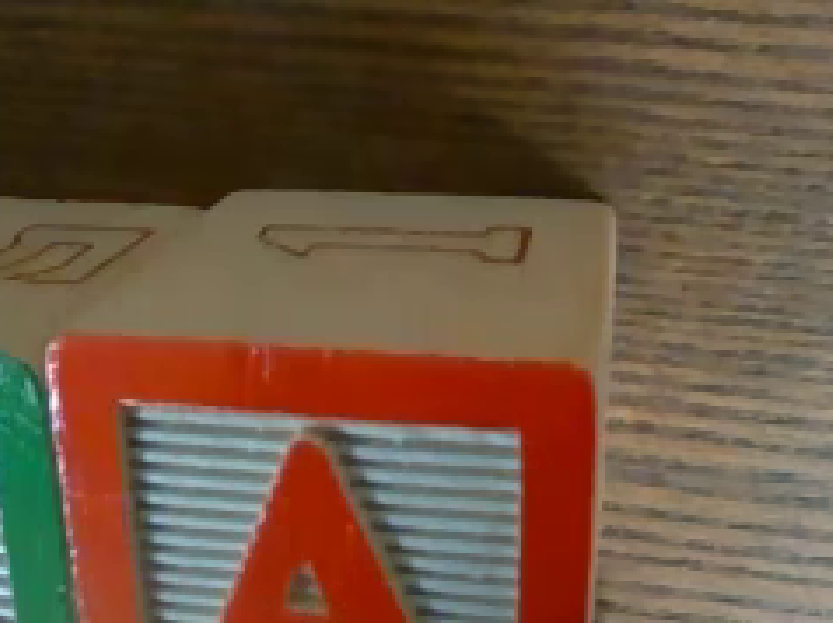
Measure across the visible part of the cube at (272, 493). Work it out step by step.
True span ≈ 3.0 cm
Endpoints: (63, 481), (598, 514)
Span in the image = sqrt((598 - 63)^2 + (514 - 481)^2) = 536 px
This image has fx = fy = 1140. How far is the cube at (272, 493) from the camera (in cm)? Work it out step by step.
Depth = focal length * true span / span in the image = 1140 * 3.0 / 536 = 6.4 cm
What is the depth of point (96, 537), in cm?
6.5
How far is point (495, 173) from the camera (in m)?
0.084
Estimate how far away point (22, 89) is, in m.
0.090
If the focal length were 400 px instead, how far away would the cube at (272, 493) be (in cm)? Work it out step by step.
Depth = focal length * true span / span in the image = 400 * 3.0 / 536 = 2.2 cm
